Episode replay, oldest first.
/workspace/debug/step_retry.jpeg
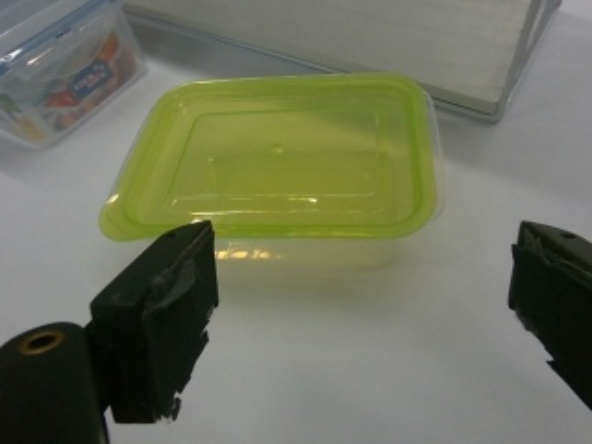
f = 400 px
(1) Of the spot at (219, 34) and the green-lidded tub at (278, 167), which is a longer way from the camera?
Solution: The spot at (219, 34) is farther.
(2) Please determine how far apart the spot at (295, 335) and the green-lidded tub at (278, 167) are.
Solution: Approximately 8.3 cm.
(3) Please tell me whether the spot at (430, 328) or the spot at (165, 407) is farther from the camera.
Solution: The spot at (430, 328), I'd say.
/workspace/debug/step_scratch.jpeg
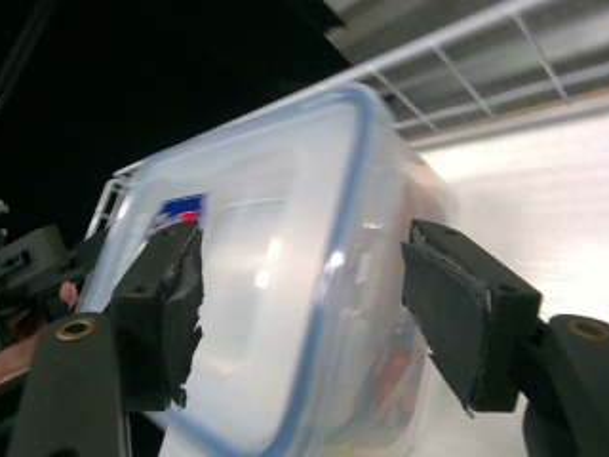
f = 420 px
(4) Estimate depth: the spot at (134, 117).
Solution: I'd estimate 117.2 cm.
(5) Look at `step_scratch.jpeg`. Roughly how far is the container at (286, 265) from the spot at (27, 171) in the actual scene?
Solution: ~113.1 cm
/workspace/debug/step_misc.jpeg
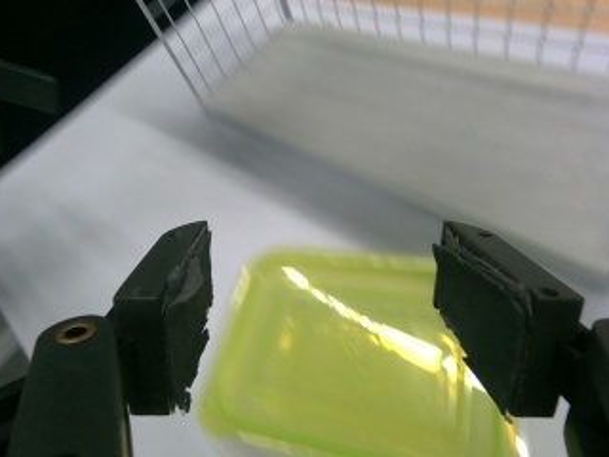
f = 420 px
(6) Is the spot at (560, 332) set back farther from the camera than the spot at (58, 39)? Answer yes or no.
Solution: no
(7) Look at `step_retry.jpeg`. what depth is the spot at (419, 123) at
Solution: The depth is 19.8 cm.
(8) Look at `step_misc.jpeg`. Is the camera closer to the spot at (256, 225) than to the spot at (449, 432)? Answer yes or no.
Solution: no
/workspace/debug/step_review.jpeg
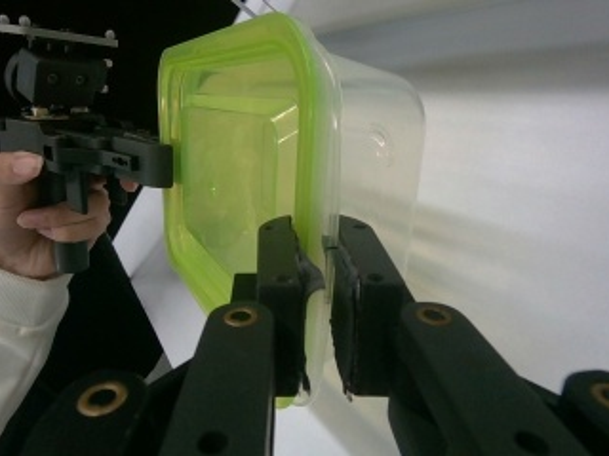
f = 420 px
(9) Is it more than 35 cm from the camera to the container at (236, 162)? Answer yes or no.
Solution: no
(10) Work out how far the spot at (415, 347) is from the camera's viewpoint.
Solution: 6.4 cm from the camera.
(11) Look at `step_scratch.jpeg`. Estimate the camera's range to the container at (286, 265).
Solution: It's roughly 12.5 cm from the lens.
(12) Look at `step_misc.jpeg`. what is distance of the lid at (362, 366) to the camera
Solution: The camera is 21.4 cm from the lid at (362, 366).
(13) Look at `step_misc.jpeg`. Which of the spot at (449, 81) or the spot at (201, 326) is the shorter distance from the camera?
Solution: Pretty sure it's the spot at (201, 326).
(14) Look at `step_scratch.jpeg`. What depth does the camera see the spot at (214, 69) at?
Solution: 135.0 cm or so.
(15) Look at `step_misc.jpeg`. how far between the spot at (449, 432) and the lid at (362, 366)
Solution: Somewhere around 4.9 cm.
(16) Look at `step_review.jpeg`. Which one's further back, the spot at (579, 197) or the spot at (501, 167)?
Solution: The spot at (501, 167) is farther.
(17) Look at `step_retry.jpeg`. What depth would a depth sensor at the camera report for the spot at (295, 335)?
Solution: 19.6 cm or so.
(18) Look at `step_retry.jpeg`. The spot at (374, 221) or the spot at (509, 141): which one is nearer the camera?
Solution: The spot at (374, 221) sits closer.
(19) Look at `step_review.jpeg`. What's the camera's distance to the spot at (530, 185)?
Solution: It's 16.2 cm away.
